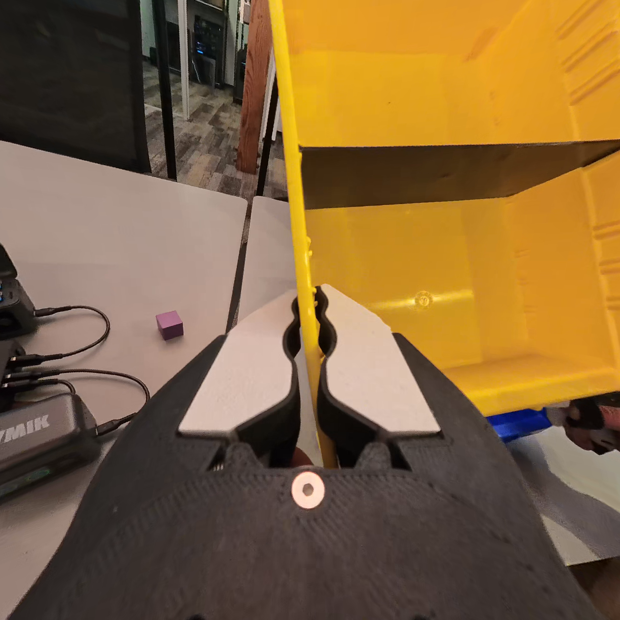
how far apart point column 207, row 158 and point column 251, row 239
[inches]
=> Roughly 104.7 inches in a straight line.
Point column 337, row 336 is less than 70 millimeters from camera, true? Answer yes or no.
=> No.
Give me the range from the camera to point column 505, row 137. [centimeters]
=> About 20.6 centimeters.
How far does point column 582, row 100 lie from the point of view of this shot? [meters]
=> Looks like 0.167 meters.
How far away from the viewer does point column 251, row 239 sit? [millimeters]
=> It's about 547 millimeters away.
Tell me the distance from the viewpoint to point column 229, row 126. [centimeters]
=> It's roughly 368.1 centimeters from the lens.
